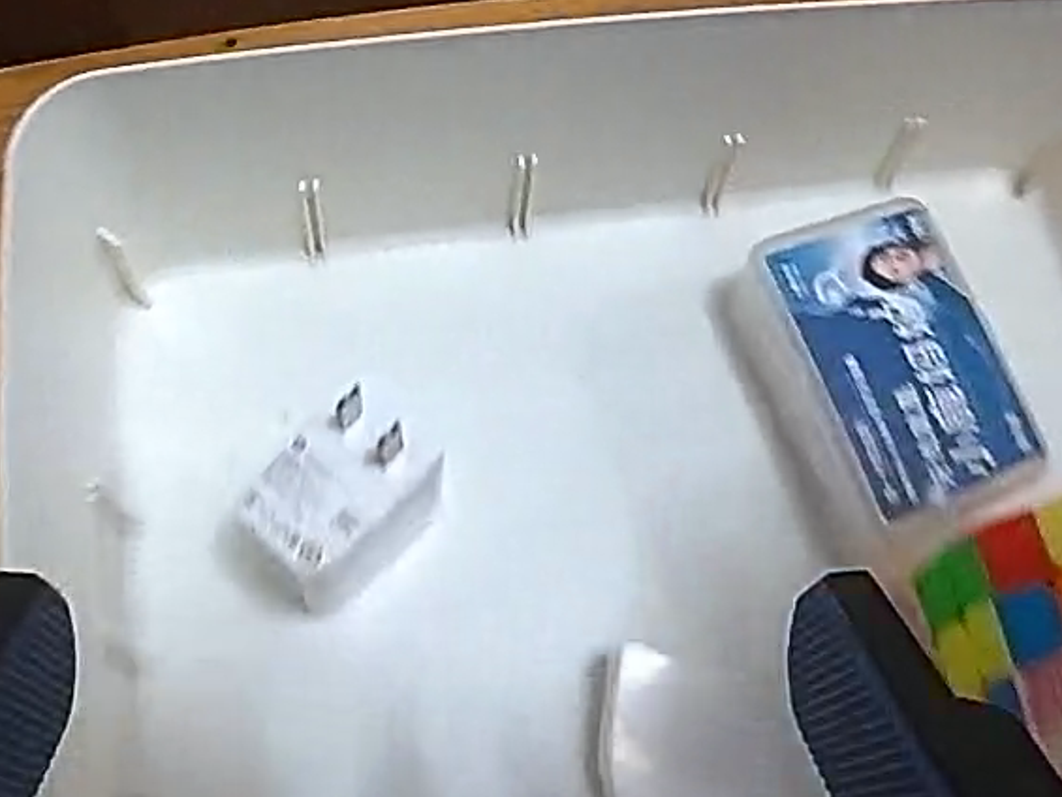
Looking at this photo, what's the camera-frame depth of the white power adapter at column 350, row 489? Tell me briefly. Roughly 24.0 cm.
